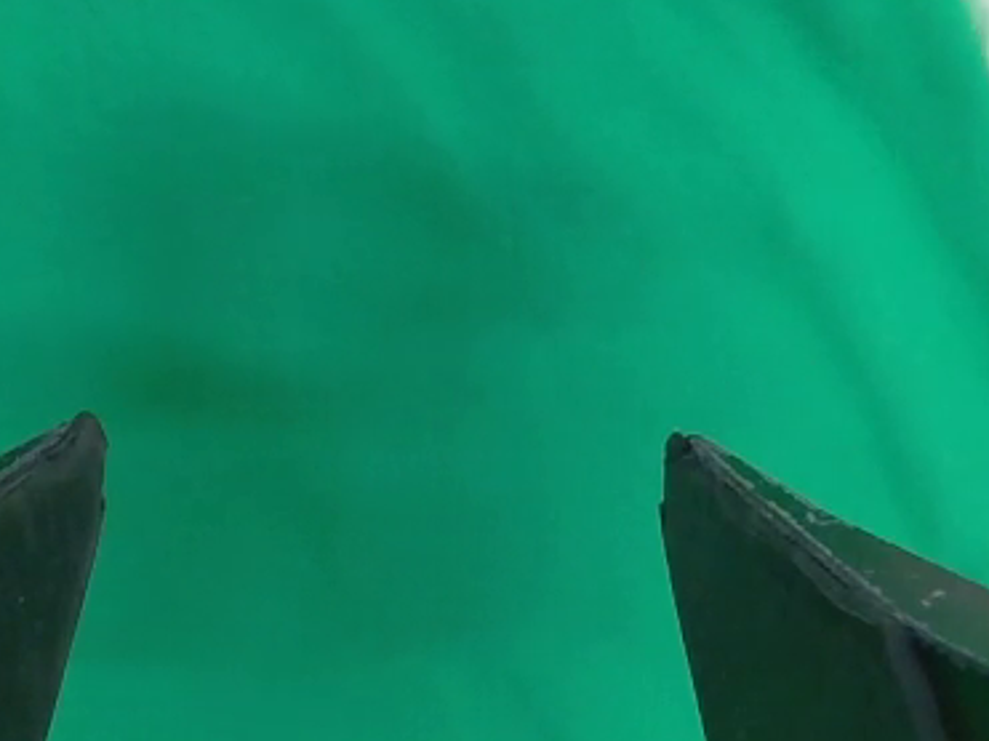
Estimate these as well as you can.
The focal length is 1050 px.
How far from the camera would you say the green cloth at pixel <406, 97> is? Roughly 25 cm.
